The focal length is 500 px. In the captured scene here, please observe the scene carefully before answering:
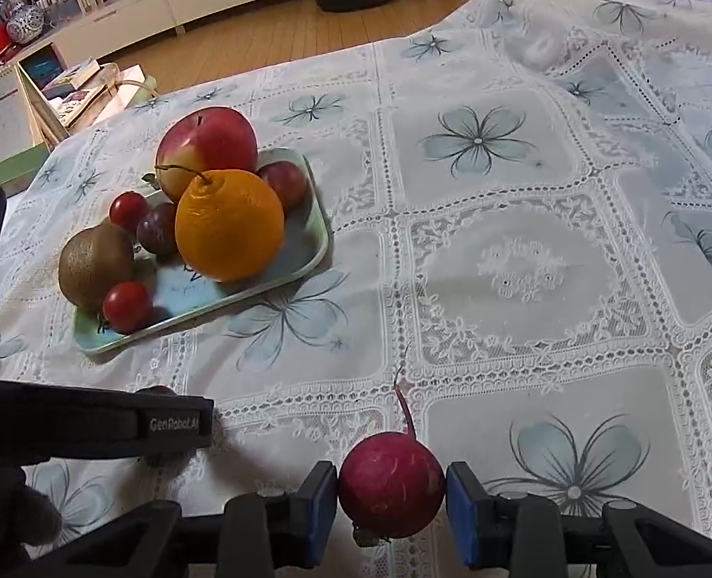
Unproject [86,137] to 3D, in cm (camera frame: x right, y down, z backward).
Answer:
(-39.7, -23.4, -64.0)

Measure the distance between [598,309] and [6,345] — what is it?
40.9cm

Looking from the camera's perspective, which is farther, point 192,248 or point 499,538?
point 192,248

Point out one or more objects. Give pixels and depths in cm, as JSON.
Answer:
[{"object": "radish", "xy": [393, 483], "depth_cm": 12.5}]

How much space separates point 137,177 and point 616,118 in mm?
449

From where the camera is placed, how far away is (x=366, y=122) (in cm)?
38.5

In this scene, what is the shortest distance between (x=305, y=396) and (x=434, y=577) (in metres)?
0.11

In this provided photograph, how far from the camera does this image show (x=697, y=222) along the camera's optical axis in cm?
27.6

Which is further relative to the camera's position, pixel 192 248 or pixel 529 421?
pixel 192 248

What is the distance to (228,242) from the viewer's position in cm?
28.2

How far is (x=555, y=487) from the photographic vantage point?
0.588ft

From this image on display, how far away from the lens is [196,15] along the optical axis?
2361mm

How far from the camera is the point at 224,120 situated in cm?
32.6

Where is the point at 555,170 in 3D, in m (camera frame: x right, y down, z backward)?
(0.128, -0.081, -0.304)

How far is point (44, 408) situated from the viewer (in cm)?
12.7

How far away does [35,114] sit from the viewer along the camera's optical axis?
72.4 cm

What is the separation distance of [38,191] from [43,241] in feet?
0.58

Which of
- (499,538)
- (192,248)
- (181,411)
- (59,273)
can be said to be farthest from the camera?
(59,273)
